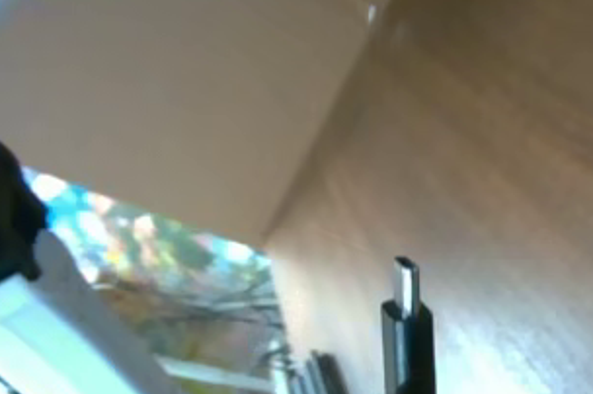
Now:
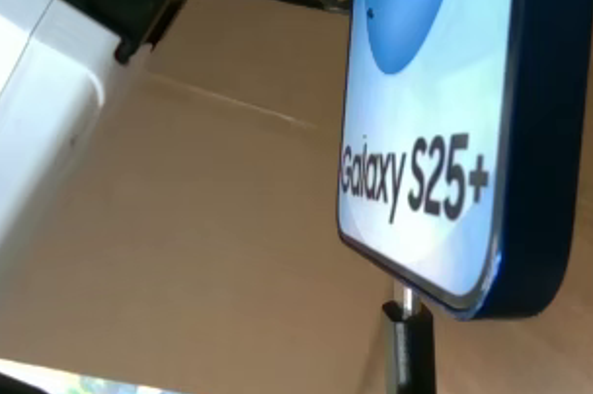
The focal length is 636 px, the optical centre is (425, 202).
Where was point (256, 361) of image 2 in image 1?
[175, 176]
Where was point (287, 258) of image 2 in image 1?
[222, 82]
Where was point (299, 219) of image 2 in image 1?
[240, 45]
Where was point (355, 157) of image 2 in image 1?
moved
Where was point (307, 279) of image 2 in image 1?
[238, 107]
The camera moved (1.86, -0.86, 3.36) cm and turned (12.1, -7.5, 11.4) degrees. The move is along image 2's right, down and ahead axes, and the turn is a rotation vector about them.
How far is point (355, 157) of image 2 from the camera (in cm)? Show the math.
Same point in image 1: it moved, so can't triangulate
Depth by eye ≈ 11.1 cm
